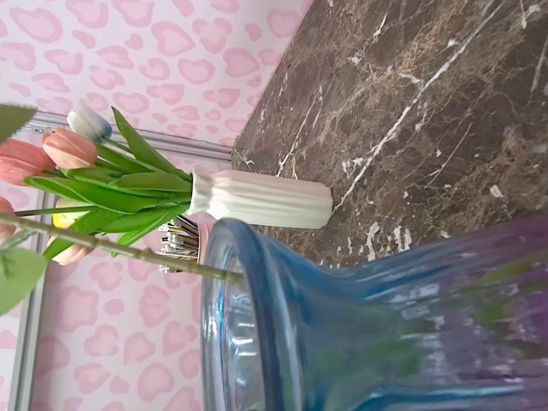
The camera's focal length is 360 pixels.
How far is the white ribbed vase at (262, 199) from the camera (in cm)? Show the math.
Real span ≈ 18.0 cm
Opposite edges: (192, 189), (332, 210)
Span in the image = sqrt((332 - 192)^2 + (210 - 189)^2) = 142 px
Depth = focal length * real span / span in the image = 360 * 18.0 / 142 = 45.6 cm
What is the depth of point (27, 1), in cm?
56.6
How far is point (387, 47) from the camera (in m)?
0.397
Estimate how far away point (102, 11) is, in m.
0.592
